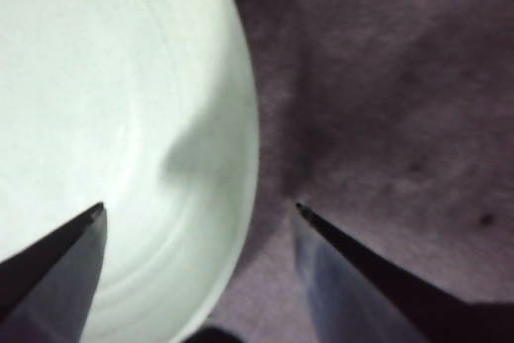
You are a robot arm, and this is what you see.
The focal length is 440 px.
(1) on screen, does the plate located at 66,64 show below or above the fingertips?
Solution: above
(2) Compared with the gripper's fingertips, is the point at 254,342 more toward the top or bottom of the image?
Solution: bottom
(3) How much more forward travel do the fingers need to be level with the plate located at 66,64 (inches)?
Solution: roughly 1.8in
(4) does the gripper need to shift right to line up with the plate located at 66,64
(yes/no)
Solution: no
